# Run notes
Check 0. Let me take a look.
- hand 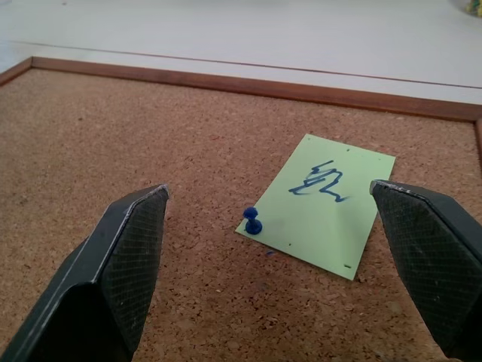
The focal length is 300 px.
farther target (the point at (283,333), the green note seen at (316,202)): the green note seen at (316,202)
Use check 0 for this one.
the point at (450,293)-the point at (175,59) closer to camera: the point at (450,293)
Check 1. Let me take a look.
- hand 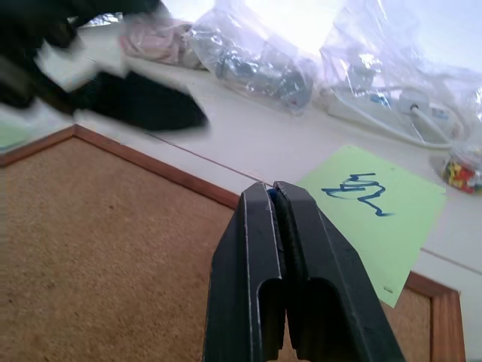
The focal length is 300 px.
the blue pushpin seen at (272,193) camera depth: 8.7 cm
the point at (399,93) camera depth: 40.2 cm
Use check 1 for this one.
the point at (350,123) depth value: 43.4 cm
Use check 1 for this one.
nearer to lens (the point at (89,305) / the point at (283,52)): the point at (89,305)
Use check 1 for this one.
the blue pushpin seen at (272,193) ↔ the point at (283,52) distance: 47.3 cm
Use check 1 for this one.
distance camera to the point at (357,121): 42.9 cm
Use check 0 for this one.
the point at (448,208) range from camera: 7.1 cm
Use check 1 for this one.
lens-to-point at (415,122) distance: 40.2 cm
